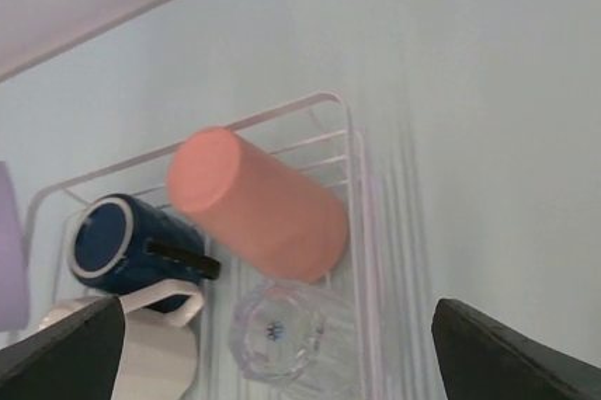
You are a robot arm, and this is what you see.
**To move the dark blue mug at <127, 244> to the centre of the picture, should it be slid right or left?**
right

**Which side of the white mug at <157, 364> is its far side from the gripper, left or right, as the camera sees it?**
left

